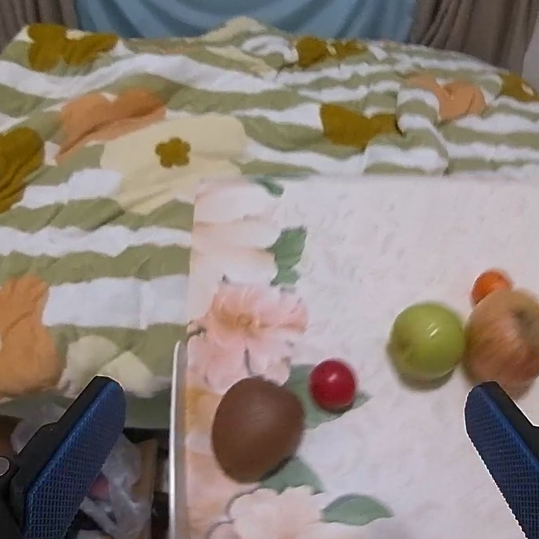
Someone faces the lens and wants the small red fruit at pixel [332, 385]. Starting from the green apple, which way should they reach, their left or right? right
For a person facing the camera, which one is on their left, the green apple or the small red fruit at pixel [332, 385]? the green apple
